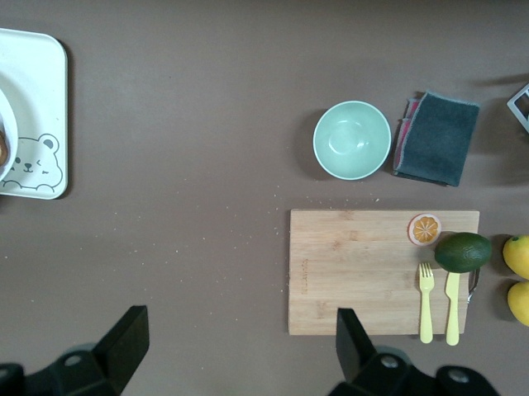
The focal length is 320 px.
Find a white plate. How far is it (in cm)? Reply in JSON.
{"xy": [34, 70], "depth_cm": 51.2}
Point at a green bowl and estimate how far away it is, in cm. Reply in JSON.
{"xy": [351, 143], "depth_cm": 52.5}
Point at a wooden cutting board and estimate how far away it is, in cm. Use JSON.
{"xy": [355, 260], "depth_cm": 56.2}
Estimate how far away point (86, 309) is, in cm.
59.5
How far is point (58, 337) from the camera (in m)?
0.606
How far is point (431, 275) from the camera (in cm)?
55.7
